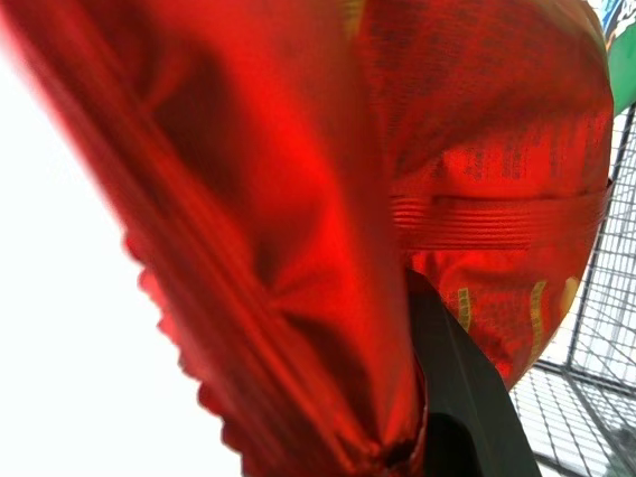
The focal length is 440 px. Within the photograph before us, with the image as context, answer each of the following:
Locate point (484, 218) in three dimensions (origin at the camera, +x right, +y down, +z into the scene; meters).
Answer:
(0.040, -0.005, 0.105)

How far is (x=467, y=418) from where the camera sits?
6.1 cm

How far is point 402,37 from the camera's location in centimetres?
8.3

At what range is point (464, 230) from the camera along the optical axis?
105 millimetres

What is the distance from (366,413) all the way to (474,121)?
0.224 feet

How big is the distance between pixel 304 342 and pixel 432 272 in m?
0.049

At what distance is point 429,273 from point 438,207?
0.053 ft

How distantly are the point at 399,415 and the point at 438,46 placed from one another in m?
0.069

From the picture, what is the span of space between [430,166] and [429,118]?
0.013 metres

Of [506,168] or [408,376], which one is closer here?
[408,376]

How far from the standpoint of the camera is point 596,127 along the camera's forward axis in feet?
0.386

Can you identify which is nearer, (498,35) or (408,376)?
(408,376)

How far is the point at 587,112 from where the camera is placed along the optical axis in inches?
4.50

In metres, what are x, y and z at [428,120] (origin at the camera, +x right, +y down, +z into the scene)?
(0.023, -0.025, 0.093)

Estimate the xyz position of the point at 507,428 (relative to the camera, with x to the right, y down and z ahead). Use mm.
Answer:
(27, 27, 62)

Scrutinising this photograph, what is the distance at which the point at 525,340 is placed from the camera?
4.74 inches

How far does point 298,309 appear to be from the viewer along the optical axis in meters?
0.070

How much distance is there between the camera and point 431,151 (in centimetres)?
9.9

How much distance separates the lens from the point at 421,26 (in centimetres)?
8.4

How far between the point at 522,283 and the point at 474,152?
39mm
